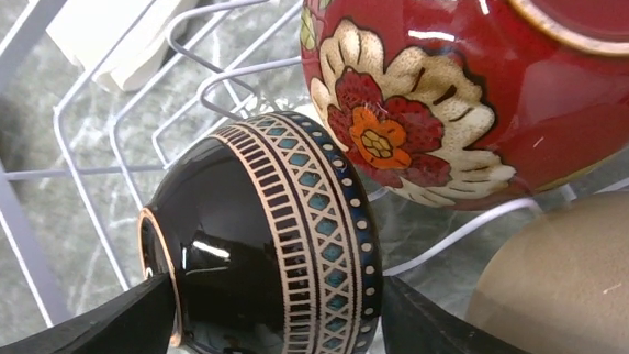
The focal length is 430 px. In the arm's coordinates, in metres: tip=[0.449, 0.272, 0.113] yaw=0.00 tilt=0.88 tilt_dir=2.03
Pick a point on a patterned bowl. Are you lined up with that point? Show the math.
Patterned bowl: pixel (257, 222)
Spot straight below the gripper: (276, 285)
Offset right in the picture: about 0.007 m, ignoring height (the point only appears left of the landing spot because of the viewpoint)
Offset up in the picture: about 0.024 m
Picture right, in the arm's axes = (cos(yaw), sin(yaw)) = (cos(0.00), sin(0.00)) = (1.000, 0.000)
Picture up, in the arm's axes = (-sin(yaw), cos(yaw)) = (0.000, 1.000)
Move = offset right * picture right + offset up * picture up = 0.007 * (1.000, 0.000) + 0.024 * (0.000, 1.000) = (0.007, 0.024) m
New position = tip + move = (0.449, 0.272) + (0.007, 0.024) = (0.456, 0.296) m
Distance to move = sqrt(0.007^2 + 0.024^2) = 0.025 m
Lined up (within 0.02 m)? 0.025 >= 0.02, so no
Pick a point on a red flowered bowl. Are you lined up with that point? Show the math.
Red flowered bowl: pixel (474, 88)
Spot straight below the gripper: (276, 285)
Offset right in the picture: about 0.064 m
Offset up in the picture: about 0.056 m
Picture right, in the arm's axes = (cos(yaw), sin(yaw)) = (cos(0.00), sin(0.00)) = (1.000, 0.000)
Picture up, in the arm's axes = (-sin(yaw), cos(yaw)) = (0.000, 1.000)
Move = offset right * picture right + offset up * picture up = 0.064 * (1.000, 0.000) + 0.056 * (0.000, 1.000) = (0.064, 0.056) m
New position = tip + move = (0.449, 0.272) + (0.064, 0.056) = (0.513, 0.328) m
Distance to move = sqrt(0.064^2 + 0.056^2) = 0.085 m
Lined up (within 0.02 m)? 0.085 >= 0.02, so no
